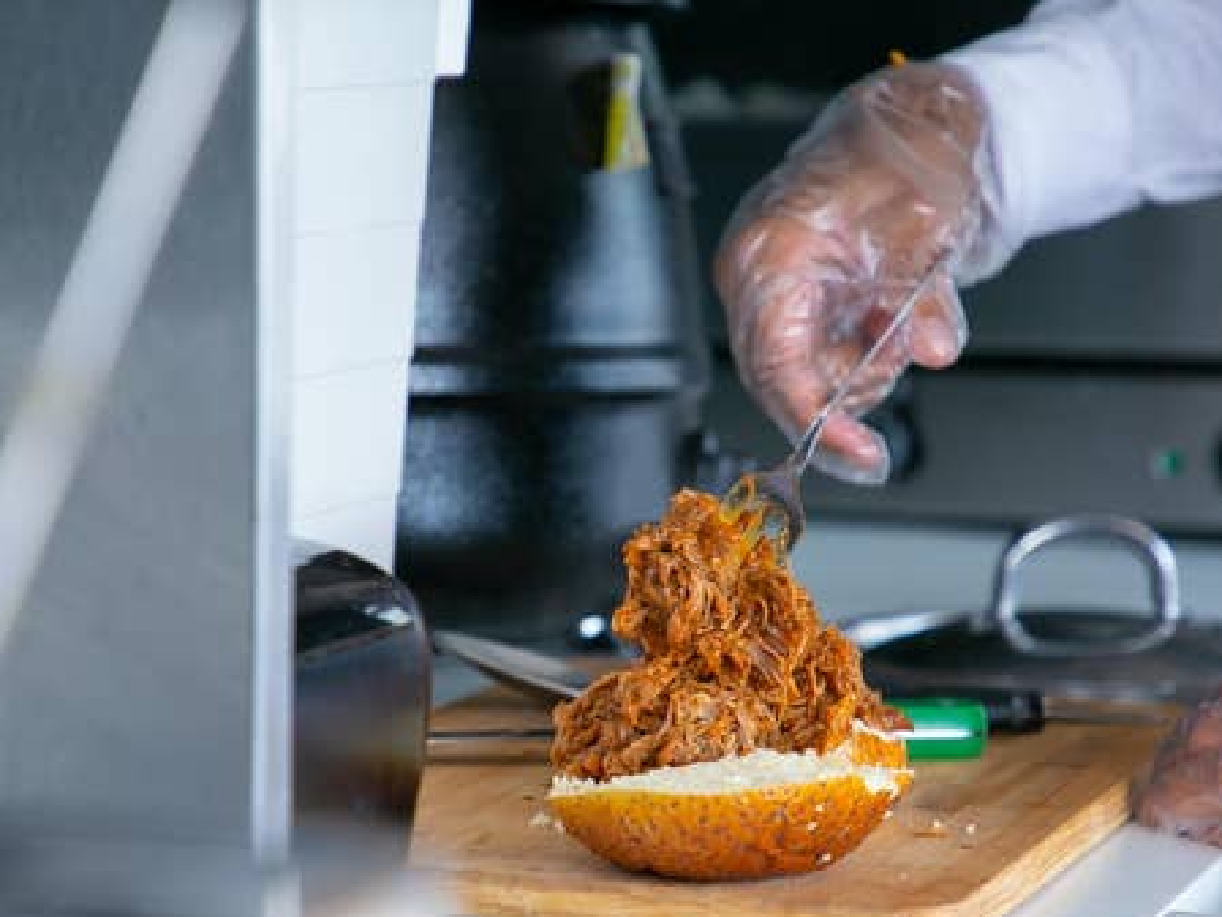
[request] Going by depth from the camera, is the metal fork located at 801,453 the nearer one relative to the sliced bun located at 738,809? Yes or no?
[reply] no
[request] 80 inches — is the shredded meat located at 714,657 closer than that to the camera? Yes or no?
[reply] yes
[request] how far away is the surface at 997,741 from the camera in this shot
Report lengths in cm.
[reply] 145.5 centimeters
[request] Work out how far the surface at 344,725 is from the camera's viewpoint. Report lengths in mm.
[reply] 1120 millimeters
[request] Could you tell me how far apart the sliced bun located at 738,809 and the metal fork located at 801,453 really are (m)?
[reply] 0.263 meters
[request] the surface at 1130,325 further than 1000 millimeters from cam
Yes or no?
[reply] yes
